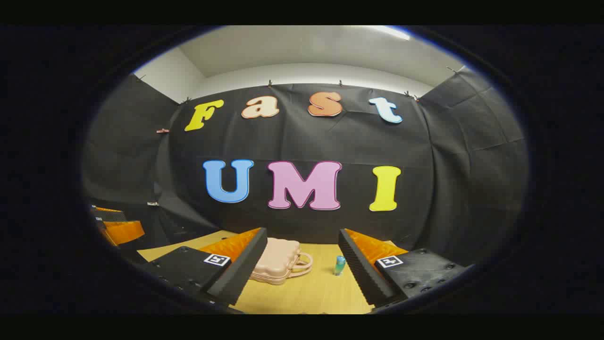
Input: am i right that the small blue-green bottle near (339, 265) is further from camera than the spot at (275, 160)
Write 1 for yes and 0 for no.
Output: 0
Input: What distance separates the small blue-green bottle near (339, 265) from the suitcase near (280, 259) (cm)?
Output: Looks like 21.8 cm.
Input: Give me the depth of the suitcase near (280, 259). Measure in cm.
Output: The camera is 44.0 cm from the suitcase near (280, 259).
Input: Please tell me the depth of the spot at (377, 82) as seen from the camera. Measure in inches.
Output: Somewhere near 51.4 in.
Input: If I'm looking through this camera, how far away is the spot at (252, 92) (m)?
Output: Estimated at 0.873 m.
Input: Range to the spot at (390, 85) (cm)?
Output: Estimated at 129.6 cm.
